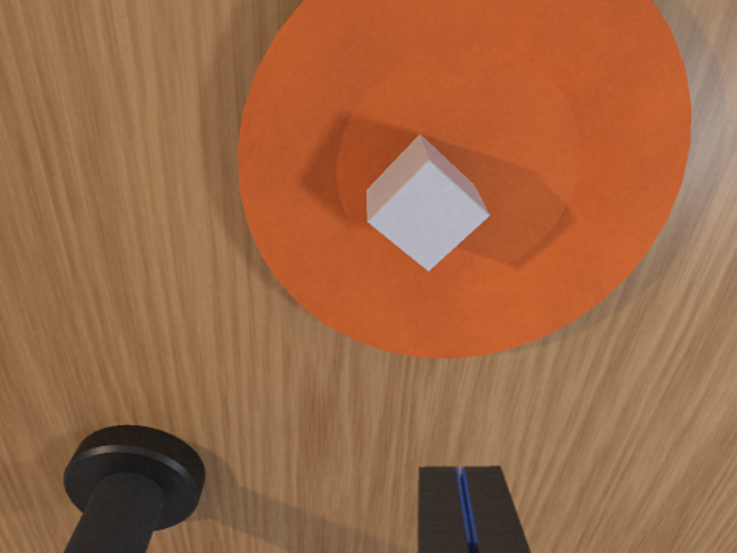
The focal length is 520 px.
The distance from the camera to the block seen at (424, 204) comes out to 22.6 cm.
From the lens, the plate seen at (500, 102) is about 24.2 cm away.
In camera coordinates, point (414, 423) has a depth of 35.6 cm.
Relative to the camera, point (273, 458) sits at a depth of 37.2 cm.
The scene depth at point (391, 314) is 29.4 cm.
